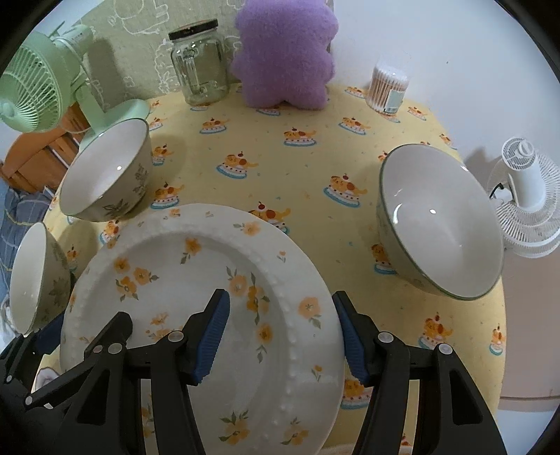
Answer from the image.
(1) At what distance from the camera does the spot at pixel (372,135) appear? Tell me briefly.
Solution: Estimated at 0.238 m.
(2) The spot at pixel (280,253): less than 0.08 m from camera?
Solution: No.
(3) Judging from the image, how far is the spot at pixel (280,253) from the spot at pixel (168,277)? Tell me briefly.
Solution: Around 0.087 m, point to point.
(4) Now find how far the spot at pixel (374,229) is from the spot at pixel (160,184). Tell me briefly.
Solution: Just about 0.231 m.
